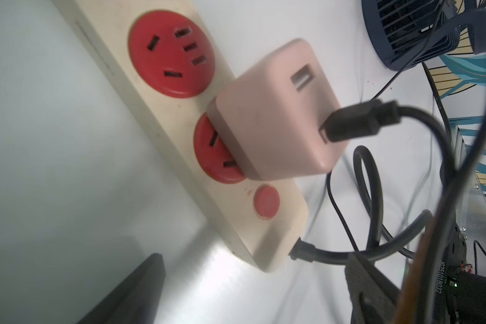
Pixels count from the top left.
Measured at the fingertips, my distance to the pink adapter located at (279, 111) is 6.7 cm.
